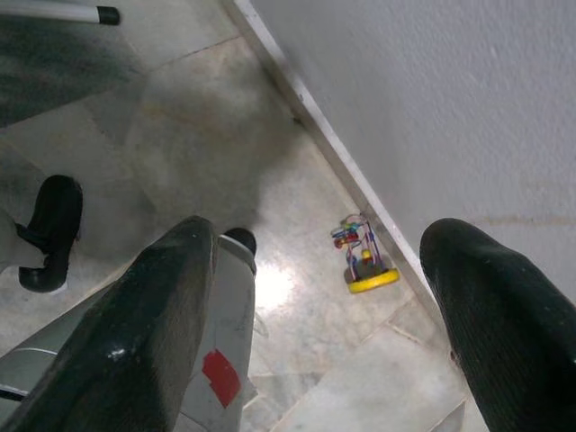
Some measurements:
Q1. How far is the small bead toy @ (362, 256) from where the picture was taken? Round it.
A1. Around 63 centimetres.

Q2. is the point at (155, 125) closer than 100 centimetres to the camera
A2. Yes

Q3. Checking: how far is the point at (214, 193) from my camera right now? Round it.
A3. Somewhere near 64 centimetres.

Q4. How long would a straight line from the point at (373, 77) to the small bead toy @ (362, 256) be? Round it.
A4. roughly 37 centimetres

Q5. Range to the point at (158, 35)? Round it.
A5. 63 centimetres or so.

